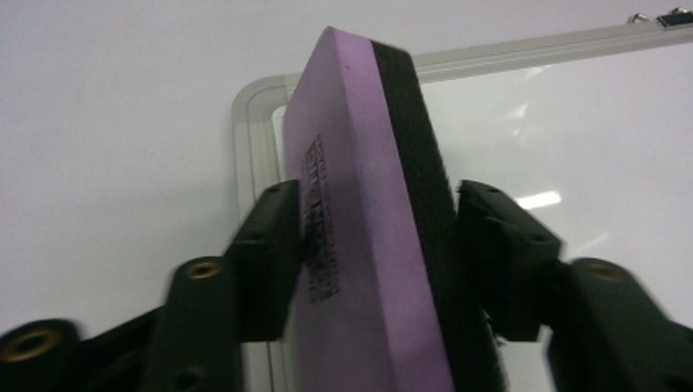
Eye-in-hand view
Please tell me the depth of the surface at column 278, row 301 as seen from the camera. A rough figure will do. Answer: ~8 centimetres
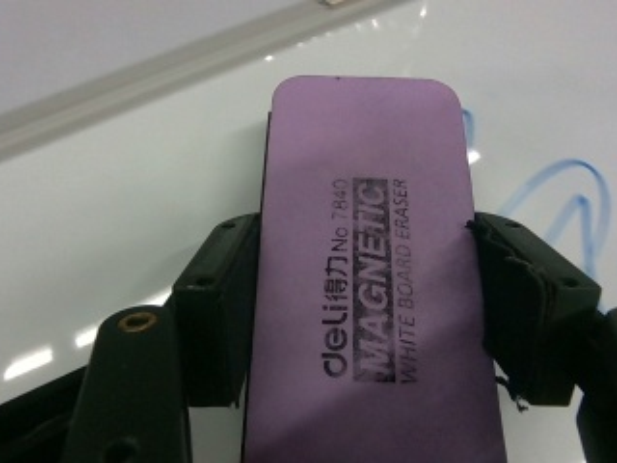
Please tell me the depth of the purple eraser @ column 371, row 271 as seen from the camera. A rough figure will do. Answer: ~8 centimetres
